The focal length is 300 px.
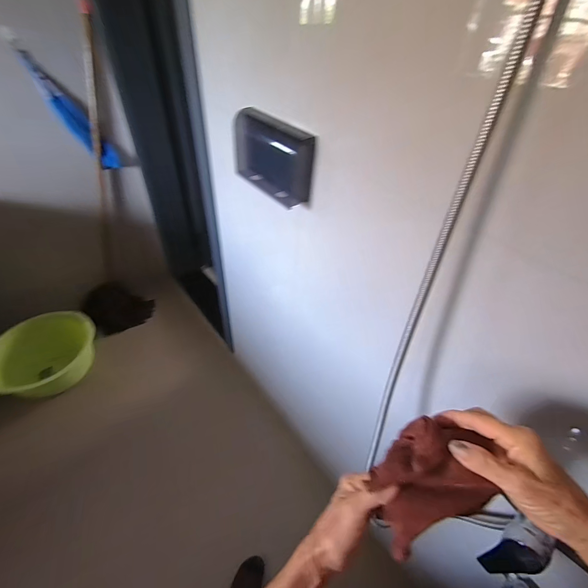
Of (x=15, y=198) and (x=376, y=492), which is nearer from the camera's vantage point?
(x=376, y=492)

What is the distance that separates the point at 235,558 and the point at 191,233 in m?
1.512

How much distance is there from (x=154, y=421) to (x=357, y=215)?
106.6 centimetres

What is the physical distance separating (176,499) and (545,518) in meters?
1.210

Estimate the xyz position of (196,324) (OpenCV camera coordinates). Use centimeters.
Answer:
(-57.3, 17.8, 175.7)

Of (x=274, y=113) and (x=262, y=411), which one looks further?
(x=262, y=411)

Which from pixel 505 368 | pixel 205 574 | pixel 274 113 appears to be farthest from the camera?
pixel 205 574

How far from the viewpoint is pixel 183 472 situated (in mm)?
1164

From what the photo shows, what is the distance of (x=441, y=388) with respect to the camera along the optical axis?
0.512 meters

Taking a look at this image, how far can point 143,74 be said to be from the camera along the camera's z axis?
3.984 ft

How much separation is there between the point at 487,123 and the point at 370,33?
0.574 meters

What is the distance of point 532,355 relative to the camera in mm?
383

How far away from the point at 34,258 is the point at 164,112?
1.042 metres

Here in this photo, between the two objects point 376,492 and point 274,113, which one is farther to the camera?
point 274,113

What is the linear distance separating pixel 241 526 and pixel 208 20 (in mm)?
1649

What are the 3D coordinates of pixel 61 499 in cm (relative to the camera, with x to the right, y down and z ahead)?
(-70.5, 62.3, 91.1)

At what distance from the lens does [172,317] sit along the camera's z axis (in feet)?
5.761

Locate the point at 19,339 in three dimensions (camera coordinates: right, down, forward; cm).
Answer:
(-125.9, 20.8, 137.7)

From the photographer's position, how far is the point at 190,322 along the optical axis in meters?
1.758

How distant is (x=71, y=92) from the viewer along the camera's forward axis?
121.8 cm

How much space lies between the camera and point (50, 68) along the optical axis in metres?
1.147

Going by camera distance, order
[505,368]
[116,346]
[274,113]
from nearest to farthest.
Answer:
[505,368] < [274,113] < [116,346]

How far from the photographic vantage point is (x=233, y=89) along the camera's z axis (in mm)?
741
